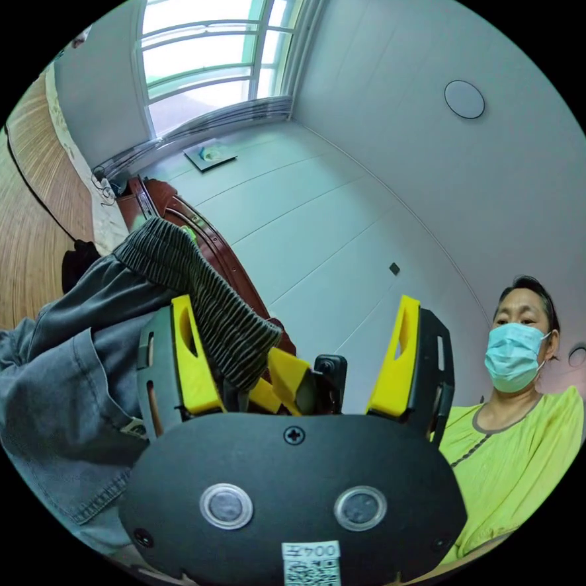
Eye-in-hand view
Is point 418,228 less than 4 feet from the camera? no
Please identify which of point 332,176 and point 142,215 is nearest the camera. point 142,215
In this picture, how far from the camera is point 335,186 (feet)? 6.7 feet
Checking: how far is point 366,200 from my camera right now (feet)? 6.8 feet
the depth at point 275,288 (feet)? 5.1 feet
